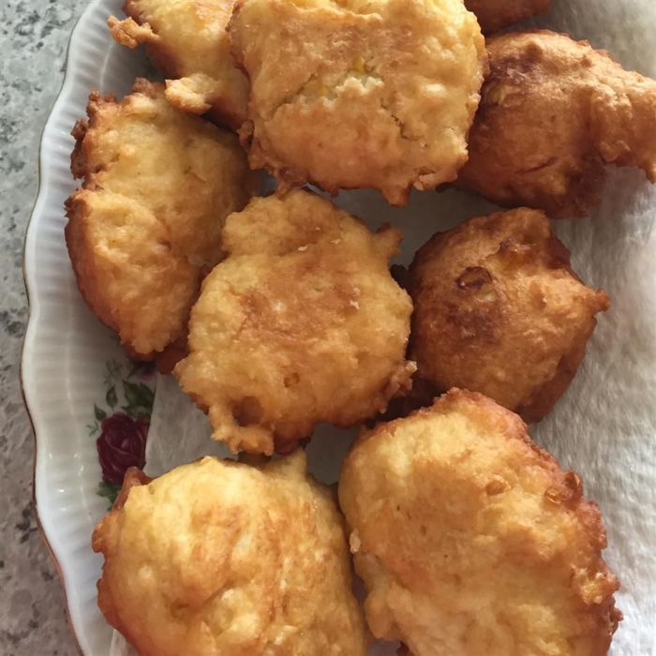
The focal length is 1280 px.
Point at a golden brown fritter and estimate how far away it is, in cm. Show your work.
Location: (150, 211)
Edges: (137, 355), (159, 85)
Span in the image = √((159 - 137)² + (355 - 85)²) = 271 px
Real span ≈ 7.0 cm
Depth = focal length × real span / span in the image = 1280 × 7.0 / 271 = 33.1 cm
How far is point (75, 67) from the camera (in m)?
0.353
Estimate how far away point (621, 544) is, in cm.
31.9
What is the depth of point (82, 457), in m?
0.335
